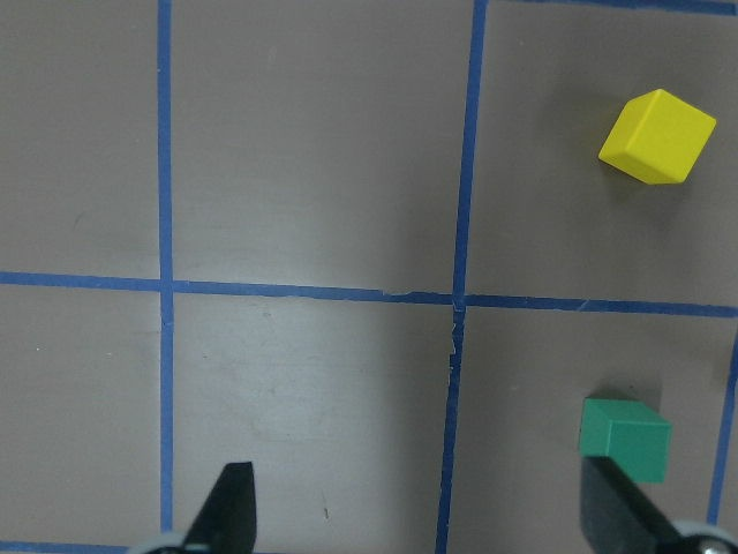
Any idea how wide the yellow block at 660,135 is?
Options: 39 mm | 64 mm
64 mm

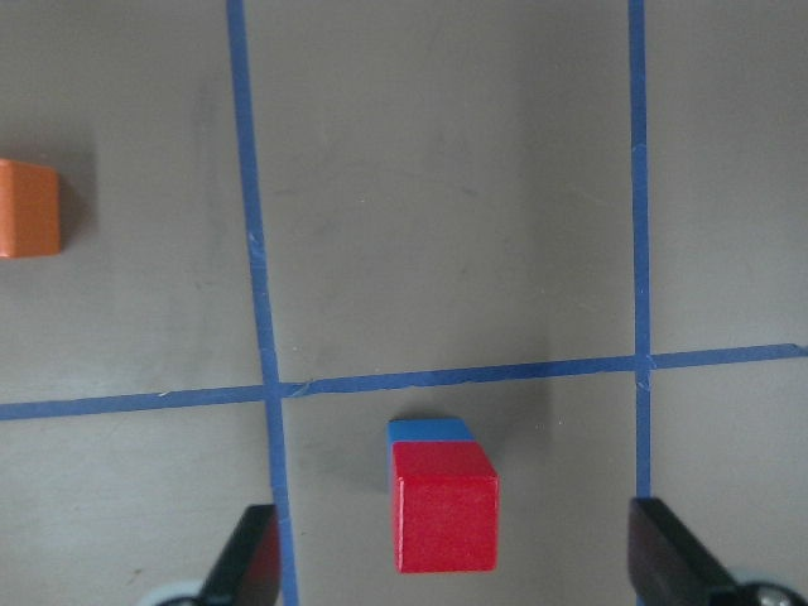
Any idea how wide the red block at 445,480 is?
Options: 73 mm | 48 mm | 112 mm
48 mm

